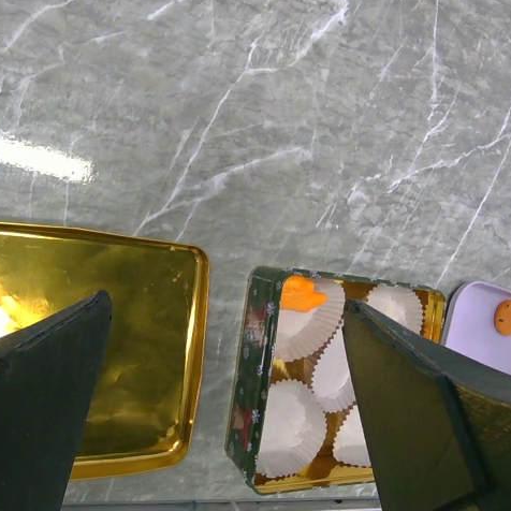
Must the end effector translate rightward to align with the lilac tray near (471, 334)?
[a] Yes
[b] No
a
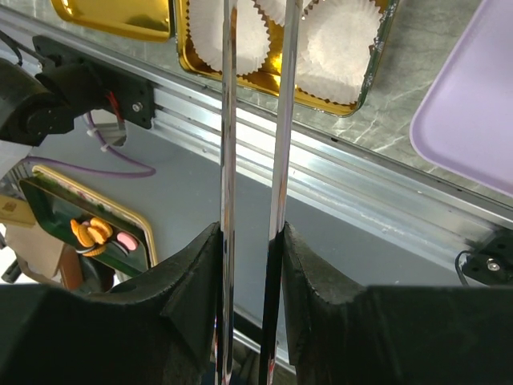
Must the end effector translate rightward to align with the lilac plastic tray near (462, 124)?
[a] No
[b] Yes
b
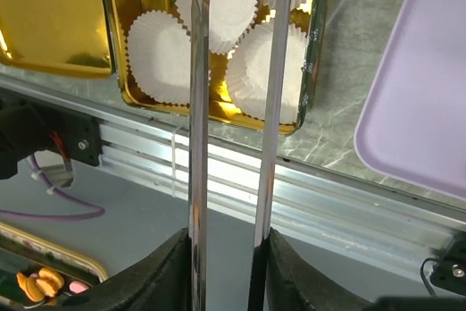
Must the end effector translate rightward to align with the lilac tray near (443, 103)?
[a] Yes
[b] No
a
